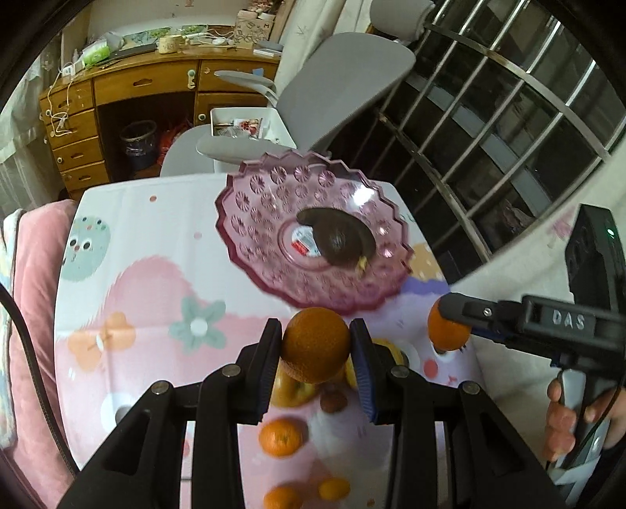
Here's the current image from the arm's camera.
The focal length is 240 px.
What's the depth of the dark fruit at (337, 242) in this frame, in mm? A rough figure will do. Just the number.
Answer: 318
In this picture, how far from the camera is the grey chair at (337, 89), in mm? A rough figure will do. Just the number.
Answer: 495
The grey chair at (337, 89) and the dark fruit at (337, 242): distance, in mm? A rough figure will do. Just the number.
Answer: 455
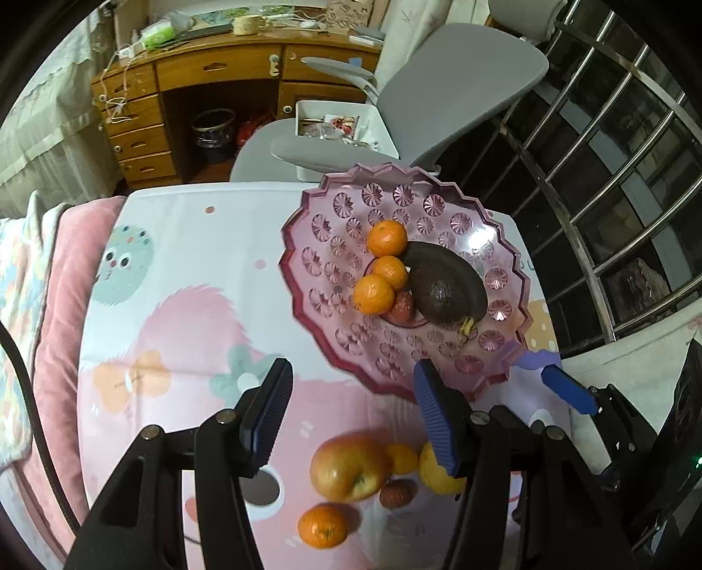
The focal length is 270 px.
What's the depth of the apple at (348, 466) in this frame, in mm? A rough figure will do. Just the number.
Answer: 169
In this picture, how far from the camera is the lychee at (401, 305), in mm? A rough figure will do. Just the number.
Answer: 265
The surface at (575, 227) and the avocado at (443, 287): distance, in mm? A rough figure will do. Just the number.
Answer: 400
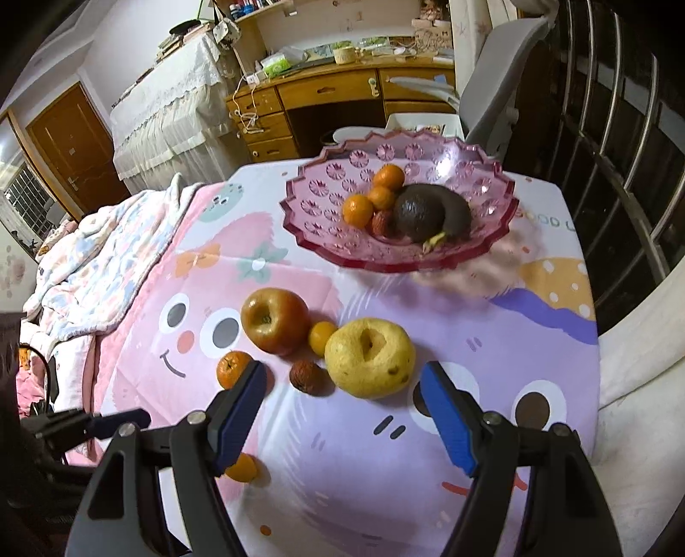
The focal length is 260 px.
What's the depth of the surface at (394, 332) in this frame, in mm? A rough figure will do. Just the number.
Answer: 197
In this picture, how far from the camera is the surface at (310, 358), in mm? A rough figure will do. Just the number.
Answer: 254
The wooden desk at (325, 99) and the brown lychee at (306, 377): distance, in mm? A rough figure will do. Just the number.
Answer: 1191
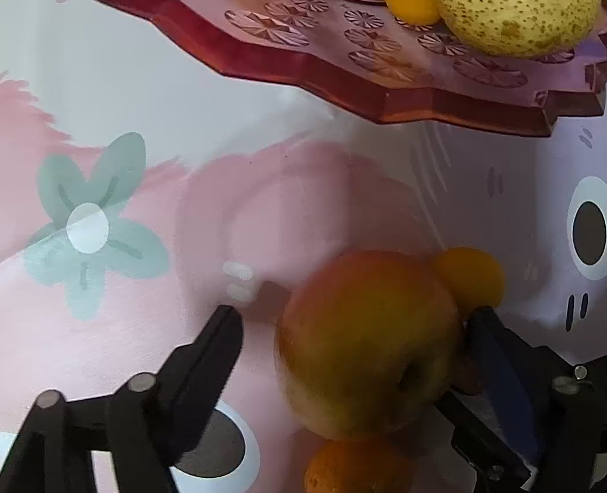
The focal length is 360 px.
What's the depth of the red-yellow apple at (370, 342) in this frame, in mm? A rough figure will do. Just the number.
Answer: 91
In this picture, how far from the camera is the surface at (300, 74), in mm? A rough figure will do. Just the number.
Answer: 75
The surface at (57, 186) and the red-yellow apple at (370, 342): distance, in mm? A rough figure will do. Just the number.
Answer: 140
